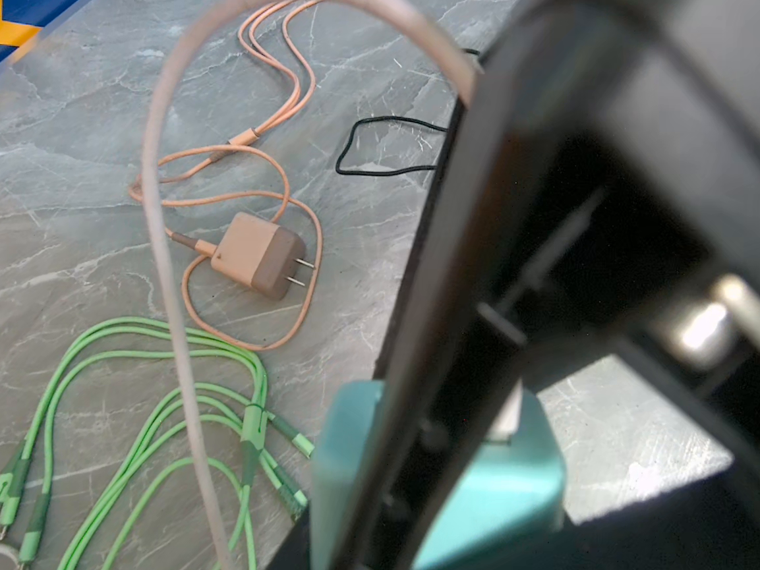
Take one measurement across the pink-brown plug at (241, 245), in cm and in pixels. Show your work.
True span ≈ 4.1 cm
Edge pixels: (227, 277), (255, 216)
Span in pixels = √((255 - 227)² + (277 - 216)²) = 67 px
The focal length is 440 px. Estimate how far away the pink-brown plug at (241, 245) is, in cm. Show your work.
Distance from the camera = focal length × true span / span in pixels = 440 × 4.1 / 67 = 26.9 cm
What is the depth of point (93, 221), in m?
0.328
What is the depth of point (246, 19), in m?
0.401
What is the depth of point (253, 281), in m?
0.280
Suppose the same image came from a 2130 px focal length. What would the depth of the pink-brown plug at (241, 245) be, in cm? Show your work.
Distance from the camera = focal length × true span / span in pixels = 2130 × 4.1 / 67 = 130.3 cm
